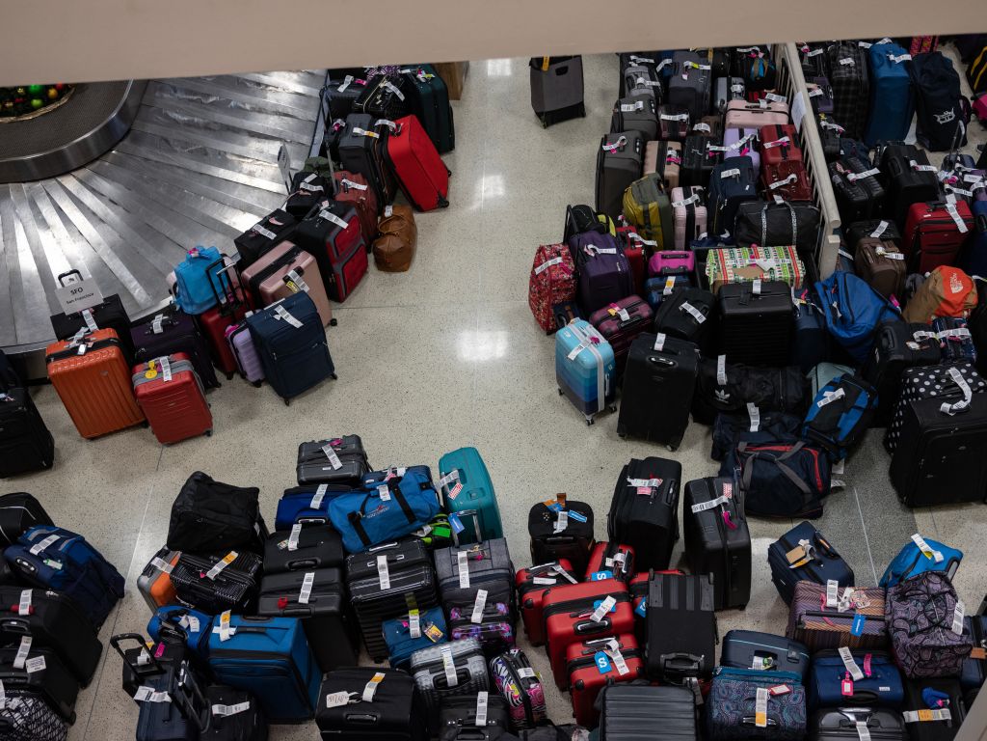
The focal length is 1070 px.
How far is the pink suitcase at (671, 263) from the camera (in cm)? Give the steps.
Edge pixels: (648, 265), (695, 261)
Actual size: about 32.8 cm
Size in pixels = sqrt((695 - 648)^2 + (265 - 261)^2) = 47 px
Distance = focal length * actual size / size in pixels = 1070 * 32.8 / 47 = 746.7 cm
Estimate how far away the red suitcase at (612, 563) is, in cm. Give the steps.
Edge pixels: (588, 561), (633, 561)
Actual size: about 25.3 cm
Size in pixels = 633 - 588 = 45 px
Distance = focal length * actual size / size in pixels = 1070 * 25.3 / 45 = 601.6 cm
